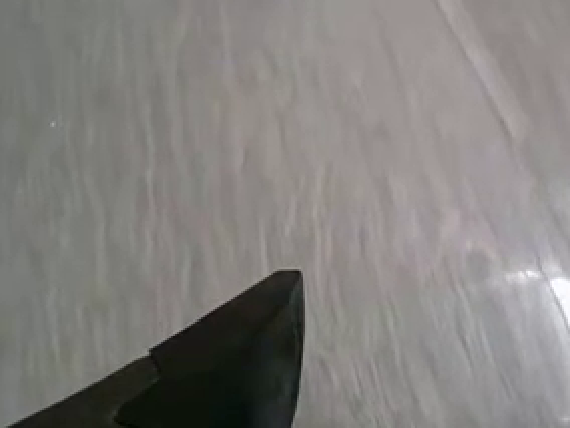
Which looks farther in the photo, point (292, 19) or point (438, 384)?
point (292, 19)

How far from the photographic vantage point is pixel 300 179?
22.5 centimetres

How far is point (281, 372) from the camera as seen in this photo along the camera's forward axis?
9.3 centimetres

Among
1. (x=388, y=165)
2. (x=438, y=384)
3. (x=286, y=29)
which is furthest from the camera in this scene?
(x=286, y=29)

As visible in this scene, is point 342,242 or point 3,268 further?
point 3,268

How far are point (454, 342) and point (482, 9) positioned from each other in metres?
0.124

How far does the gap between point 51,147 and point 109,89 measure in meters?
0.030

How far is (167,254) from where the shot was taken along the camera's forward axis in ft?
0.746

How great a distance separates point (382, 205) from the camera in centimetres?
21.4

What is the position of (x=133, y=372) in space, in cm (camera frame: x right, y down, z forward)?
(-1.6, 1.7, 7.4)

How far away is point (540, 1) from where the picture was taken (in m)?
0.227

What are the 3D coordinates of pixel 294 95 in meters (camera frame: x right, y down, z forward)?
(0.004, -0.043, 0.238)

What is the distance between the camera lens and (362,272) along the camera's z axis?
8.18 inches

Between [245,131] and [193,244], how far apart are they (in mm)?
44

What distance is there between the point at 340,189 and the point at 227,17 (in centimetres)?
8.9

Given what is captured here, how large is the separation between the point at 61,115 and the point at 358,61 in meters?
0.113

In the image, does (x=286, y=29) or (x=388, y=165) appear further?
(x=286, y=29)

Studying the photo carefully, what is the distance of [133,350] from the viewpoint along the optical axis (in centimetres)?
21.8

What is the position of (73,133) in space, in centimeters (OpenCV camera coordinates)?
(-7.6, -3.0, 25.6)

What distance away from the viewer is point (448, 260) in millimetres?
202

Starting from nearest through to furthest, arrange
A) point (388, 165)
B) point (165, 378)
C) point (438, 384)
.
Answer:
point (165, 378) < point (438, 384) < point (388, 165)

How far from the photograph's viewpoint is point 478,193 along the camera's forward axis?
0.207 metres
